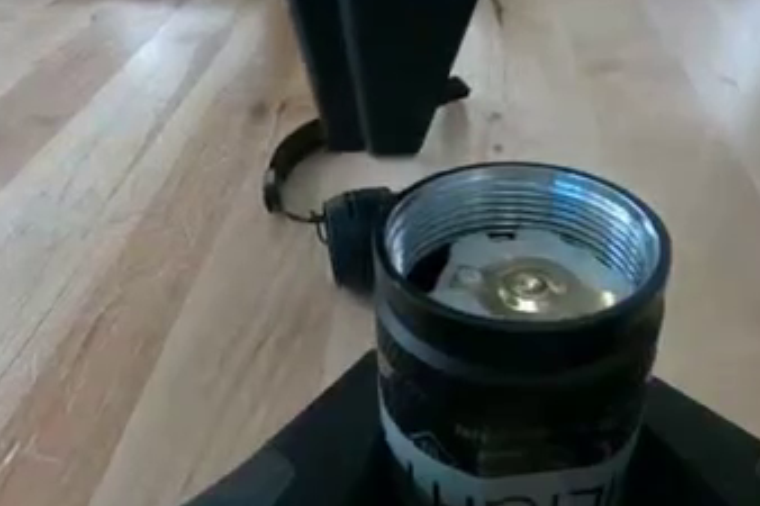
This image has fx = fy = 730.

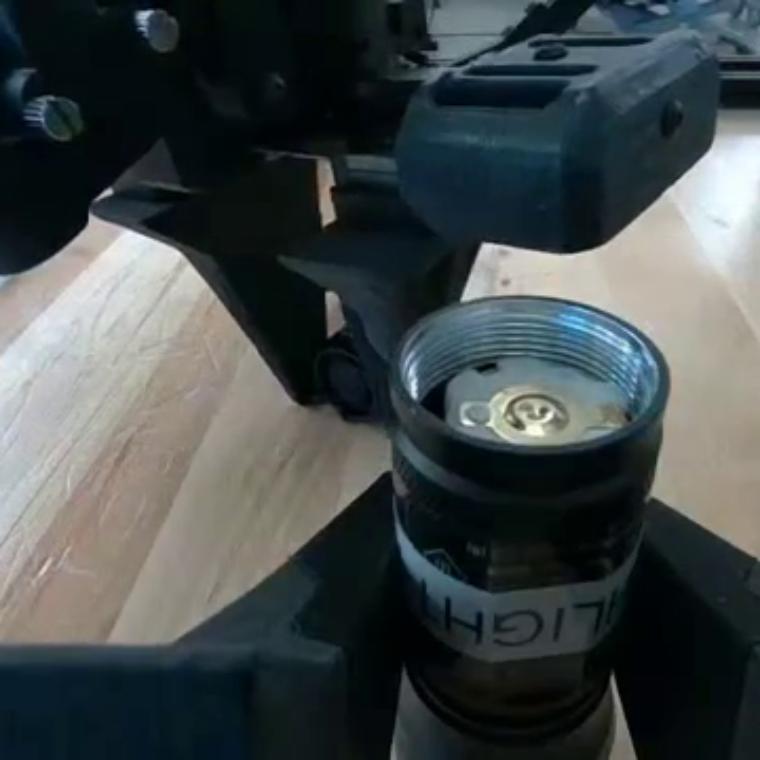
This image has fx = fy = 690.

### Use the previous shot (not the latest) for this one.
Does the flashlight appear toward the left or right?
Right

